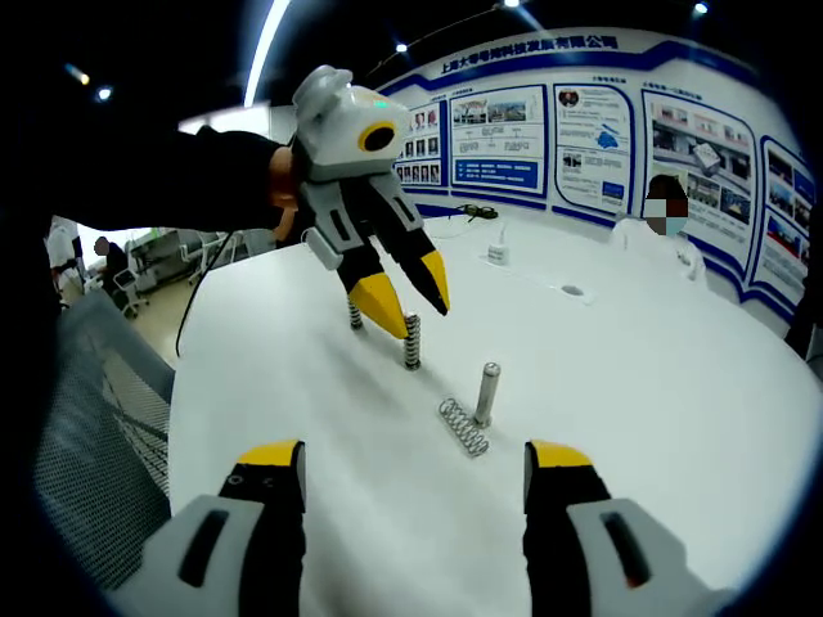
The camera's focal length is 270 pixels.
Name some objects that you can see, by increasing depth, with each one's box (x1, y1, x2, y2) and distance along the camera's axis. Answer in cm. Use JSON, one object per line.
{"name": "metal pin", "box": [473, 362, 502, 428], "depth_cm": 17.2}
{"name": "metal spring", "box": [439, 398, 490, 458], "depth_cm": 19.2}
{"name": "metal spring", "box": [404, 314, 421, 370], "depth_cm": 25.1}
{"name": "black glasses", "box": [458, 204, 499, 222], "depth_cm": 103.4}

